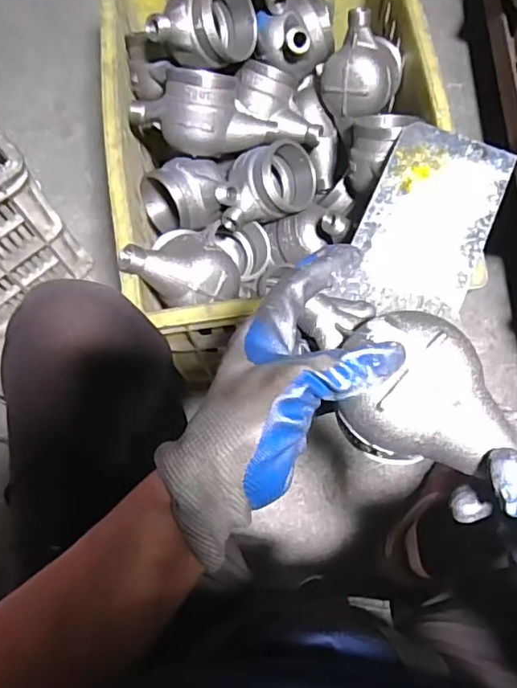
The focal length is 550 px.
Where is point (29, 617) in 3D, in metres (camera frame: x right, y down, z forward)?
(-0.110, 0.131, 0.260)

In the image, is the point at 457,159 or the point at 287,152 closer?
the point at 457,159

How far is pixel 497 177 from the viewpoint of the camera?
1.839ft

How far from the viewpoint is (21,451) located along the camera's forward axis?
385 mm

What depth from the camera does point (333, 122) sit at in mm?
695

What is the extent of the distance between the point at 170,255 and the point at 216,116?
165 mm

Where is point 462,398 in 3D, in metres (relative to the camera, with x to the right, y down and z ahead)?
(0.105, 0.028, 0.277)

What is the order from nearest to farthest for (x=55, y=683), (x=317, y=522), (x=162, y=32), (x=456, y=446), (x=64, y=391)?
(x=55, y=683) → (x=456, y=446) → (x=64, y=391) → (x=162, y=32) → (x=317, y=522)

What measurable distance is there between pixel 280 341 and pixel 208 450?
72mm

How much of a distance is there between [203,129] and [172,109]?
0.127 feet

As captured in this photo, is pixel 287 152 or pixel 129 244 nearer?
pixel 129 244

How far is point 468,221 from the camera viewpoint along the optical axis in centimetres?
54.7

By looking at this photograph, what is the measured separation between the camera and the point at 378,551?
29.12 inches

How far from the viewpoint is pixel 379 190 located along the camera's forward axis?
0.560 m

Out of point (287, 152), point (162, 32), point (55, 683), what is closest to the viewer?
point (55, 683)

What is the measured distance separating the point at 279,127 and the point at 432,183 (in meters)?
0.197

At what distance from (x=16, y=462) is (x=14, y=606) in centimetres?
13.8

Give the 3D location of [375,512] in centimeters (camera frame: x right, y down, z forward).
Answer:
(16.6, 23.8, 75.8)

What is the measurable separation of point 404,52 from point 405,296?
0.332 m

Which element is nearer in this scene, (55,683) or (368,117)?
(55,683)

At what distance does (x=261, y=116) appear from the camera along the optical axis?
66.3 centimetres

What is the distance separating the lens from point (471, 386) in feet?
0.929

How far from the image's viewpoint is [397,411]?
0.915ft
